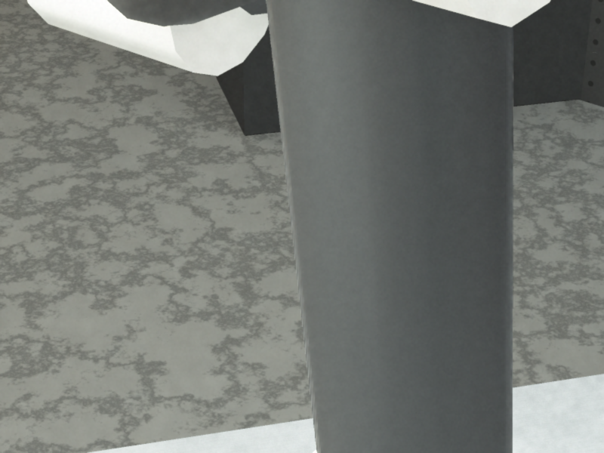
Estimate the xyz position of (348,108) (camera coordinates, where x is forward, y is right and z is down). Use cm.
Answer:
(32.9, 1.0, -2.6)

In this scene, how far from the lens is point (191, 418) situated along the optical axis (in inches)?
85.80

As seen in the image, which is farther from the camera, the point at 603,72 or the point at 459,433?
the point at 603,72

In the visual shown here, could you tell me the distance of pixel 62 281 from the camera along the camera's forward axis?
8.167ft

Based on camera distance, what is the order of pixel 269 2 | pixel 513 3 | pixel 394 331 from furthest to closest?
1. pixel 394 331
2. pixel 269 2
3. pixel 513 3

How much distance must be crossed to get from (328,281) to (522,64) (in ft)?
8.878

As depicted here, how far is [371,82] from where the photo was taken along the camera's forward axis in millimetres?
323

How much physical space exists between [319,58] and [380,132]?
0.070ft

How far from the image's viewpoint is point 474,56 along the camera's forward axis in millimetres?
325

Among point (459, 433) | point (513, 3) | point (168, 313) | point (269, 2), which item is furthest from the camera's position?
point (168, 313)

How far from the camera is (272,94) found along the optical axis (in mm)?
2908

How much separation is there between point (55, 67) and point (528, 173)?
1.045 m

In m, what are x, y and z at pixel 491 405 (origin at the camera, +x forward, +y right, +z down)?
(0.395, 0.049, 0.047)

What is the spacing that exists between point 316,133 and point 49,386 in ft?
6.420

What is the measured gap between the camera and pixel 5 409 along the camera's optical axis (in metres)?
2.193

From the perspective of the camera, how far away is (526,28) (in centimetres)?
297.7

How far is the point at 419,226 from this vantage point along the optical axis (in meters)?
0.347

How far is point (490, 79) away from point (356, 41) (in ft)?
0.115

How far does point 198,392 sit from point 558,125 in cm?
110.0

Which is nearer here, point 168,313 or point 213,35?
point 213,35

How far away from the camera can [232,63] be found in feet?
1.986

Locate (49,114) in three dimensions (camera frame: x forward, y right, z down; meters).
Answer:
(3.015, -0.503, -0.223)

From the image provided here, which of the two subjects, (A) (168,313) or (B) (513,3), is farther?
(A) (168,313)
